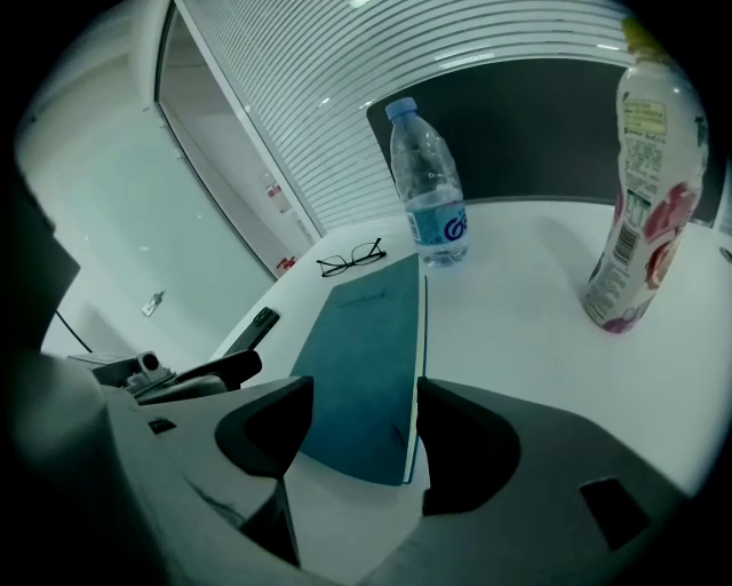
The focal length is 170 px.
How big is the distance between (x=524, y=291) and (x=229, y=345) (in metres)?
0.510

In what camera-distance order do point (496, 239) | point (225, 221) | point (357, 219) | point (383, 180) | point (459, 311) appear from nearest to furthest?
point (459, 311) < point (496, 239) < point (383, 180) < point (357, 219) < point (225, 221)

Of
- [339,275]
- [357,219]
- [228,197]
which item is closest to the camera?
[339,275]

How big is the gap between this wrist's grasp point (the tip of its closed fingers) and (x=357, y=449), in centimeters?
6.0

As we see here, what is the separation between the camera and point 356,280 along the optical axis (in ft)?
0.852

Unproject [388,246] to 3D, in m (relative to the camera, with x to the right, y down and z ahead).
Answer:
(0.041, -0.083, 0.317)

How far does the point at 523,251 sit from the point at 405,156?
0.597ft

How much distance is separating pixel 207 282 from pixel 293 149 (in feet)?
3.728

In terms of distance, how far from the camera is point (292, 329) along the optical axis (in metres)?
0.258

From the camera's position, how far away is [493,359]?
4.53 inches

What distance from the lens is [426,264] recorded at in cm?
23.2

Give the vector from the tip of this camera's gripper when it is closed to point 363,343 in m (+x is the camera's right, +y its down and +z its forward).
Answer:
(0.004, 0.000, 0.060)

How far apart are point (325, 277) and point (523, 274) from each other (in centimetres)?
31.3

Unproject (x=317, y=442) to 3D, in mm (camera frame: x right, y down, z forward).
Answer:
(-40, 123, 110)

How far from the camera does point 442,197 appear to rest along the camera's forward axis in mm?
154

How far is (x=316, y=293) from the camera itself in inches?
11.99

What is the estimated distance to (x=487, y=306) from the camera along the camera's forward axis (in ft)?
0.491

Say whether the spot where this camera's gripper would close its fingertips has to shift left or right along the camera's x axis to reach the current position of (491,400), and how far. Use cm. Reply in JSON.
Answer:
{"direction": "right", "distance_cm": 5.6}

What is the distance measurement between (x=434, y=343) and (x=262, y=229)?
181.0 cm

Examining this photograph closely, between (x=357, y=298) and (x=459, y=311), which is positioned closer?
(x=459, y=311)

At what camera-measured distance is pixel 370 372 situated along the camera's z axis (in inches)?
5.49

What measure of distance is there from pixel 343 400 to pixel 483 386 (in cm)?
11.2

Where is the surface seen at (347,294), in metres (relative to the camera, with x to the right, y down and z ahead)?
(-0.028, 0.006, 0.245)

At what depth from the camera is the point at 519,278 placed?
5.93 inches

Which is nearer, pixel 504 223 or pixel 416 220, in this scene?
pixel 416 220

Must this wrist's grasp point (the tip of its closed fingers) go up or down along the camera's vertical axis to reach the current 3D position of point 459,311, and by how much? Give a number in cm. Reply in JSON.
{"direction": "up", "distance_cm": 3.2}
